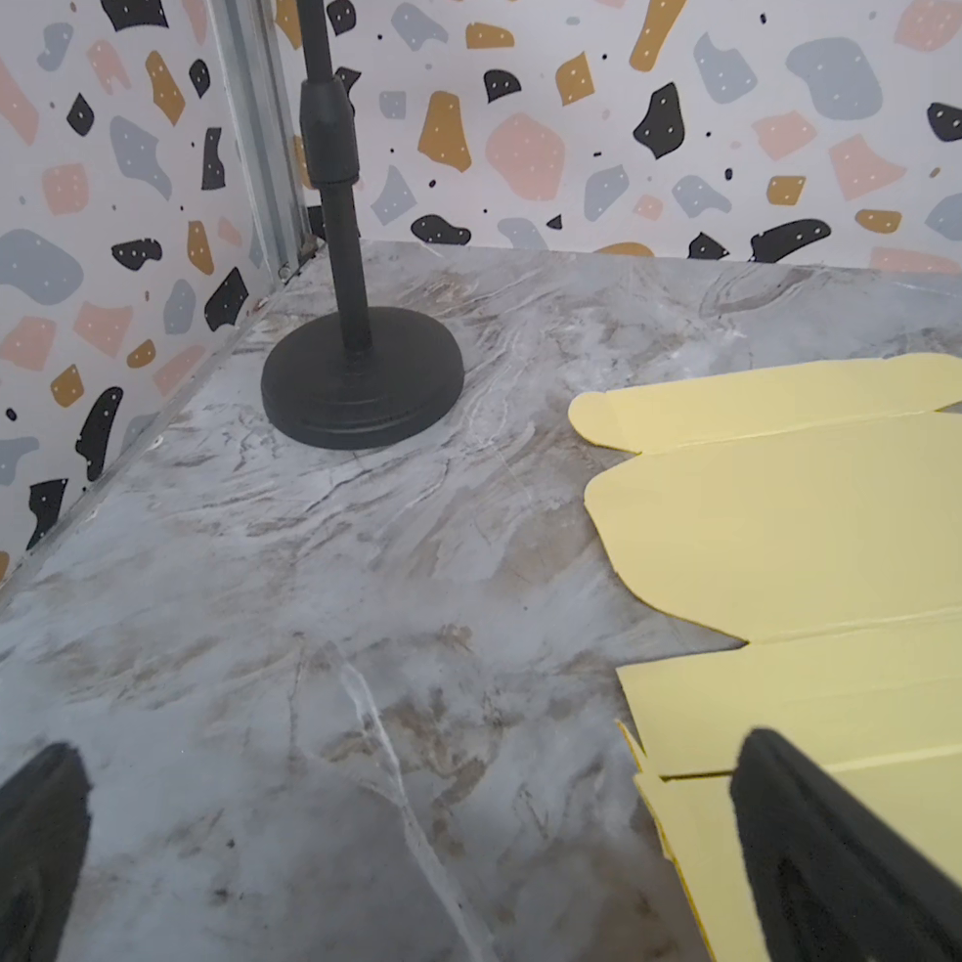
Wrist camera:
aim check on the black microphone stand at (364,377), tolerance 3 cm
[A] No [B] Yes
A
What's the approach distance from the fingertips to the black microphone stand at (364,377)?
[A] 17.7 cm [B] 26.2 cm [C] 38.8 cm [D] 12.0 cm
B
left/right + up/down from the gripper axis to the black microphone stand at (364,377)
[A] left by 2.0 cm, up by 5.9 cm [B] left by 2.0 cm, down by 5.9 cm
B
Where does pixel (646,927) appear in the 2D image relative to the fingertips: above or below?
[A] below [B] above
A
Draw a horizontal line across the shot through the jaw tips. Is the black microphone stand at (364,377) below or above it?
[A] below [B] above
B
